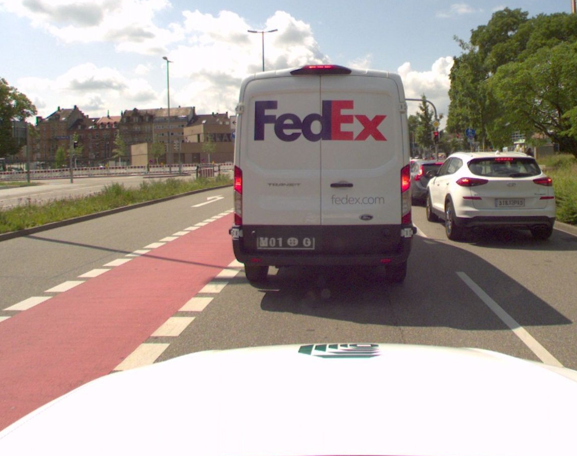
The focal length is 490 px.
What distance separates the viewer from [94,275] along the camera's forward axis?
23.0 ft

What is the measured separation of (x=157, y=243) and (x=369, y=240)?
5.23 metres

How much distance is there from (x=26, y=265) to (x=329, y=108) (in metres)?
5.31

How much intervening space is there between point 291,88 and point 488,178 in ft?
15.1

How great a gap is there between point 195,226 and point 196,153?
71.1m

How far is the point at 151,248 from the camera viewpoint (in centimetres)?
903

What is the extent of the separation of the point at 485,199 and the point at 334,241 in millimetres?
4287

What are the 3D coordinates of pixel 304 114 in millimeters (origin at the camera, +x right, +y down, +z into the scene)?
(193, -1229, 5242)

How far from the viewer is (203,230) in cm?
1097

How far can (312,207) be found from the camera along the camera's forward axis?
17.2ft

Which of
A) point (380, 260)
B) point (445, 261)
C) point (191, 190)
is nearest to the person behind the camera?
point (380, 260)

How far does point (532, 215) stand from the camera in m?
8.15

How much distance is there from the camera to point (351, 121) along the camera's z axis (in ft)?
17.1

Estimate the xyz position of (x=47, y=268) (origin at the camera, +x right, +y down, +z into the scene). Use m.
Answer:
(-3.33, 0.51, 7.38)

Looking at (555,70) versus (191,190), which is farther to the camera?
(555,70)

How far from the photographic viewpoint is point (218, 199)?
62.7 ft

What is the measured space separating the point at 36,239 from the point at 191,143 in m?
71.5

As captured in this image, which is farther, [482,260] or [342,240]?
[482,260]

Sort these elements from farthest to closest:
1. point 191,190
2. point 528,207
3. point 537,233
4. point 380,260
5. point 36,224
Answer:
point 191,190 → point 36,224 → point 537,233 → point 528,207 → point 380,260

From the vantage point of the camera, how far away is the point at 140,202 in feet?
53.9

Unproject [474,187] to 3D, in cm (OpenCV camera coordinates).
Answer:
(328, -70, 835)

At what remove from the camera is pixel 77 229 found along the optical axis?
11.5 metres

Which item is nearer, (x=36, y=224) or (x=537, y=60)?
(x=36, y=224)
